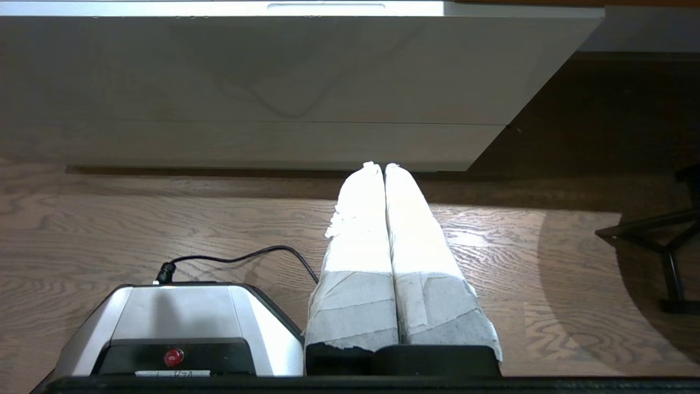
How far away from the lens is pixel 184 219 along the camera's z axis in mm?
920

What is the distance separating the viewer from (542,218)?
87.7 centimetres

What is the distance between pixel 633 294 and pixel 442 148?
594mm

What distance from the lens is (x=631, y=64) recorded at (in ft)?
3.245

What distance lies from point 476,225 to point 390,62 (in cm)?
56.7

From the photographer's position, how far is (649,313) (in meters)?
0.814

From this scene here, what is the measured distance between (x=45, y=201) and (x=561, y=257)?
135.0cm

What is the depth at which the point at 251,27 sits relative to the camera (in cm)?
38.2

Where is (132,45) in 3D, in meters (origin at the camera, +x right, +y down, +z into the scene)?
(-0.265, -0.181, 0.417)

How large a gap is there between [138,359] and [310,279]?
38.3 cm

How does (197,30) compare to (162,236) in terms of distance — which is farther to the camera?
(162,236)

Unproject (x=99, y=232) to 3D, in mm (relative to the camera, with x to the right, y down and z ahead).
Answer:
(-670, 93, 918)

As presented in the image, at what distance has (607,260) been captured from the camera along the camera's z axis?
2.776ft

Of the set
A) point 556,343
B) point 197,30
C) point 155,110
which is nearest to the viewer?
point 197,30

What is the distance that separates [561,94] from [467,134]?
1.702 feet

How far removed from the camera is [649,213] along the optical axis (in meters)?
0.876

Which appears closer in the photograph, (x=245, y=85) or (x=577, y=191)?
(x=245, y=85)

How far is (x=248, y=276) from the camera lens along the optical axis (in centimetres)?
87.3

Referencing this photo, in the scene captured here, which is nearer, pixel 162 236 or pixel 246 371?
pixel 246 371

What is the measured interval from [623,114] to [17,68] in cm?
127.3

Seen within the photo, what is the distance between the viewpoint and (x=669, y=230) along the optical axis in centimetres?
87.7

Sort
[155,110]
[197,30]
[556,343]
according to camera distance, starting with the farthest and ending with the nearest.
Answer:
[556,343]
[155,110]
[197,30]

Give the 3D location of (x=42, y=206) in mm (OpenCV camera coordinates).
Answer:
(-841, 26, 942)
